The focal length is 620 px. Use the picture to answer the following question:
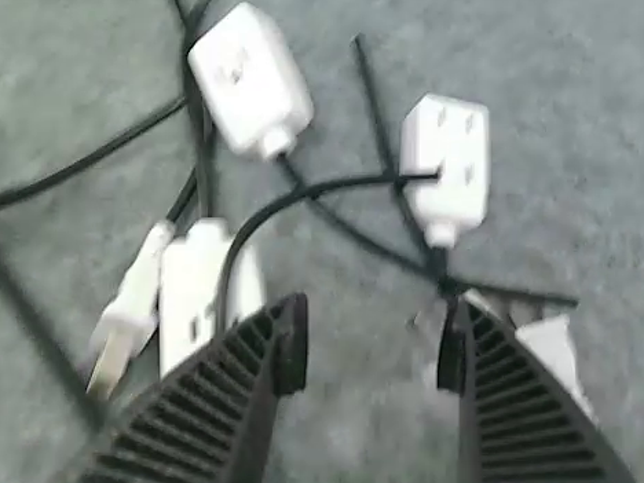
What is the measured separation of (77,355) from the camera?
0.188 meters

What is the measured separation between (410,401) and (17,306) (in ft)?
0.403

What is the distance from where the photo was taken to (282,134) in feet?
0.716

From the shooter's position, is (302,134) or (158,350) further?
(302,134)

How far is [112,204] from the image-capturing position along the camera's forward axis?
21.2cm

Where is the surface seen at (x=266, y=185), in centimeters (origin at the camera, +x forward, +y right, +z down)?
(22.8, -2.0, -2.1)

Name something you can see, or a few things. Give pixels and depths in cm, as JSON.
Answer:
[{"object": "loose plug", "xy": [124, 324], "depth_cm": 17.7}, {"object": "square socket", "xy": [445, 153], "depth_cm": 23.2}]

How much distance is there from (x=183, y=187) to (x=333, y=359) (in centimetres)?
7.9

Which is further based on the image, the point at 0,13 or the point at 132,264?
the point at 0,13

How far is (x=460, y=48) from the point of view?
0.294 m

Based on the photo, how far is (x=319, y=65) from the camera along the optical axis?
267 millimetres

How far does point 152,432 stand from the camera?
0.092 meters

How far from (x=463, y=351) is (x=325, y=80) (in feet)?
0.577

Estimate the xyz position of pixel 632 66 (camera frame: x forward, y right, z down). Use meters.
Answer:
(0.322, 0.167, -0.094)

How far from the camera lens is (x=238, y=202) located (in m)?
0.222

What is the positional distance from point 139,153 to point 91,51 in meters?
0.050

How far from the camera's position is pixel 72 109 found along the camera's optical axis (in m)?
0.227

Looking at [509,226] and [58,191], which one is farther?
[509,226]
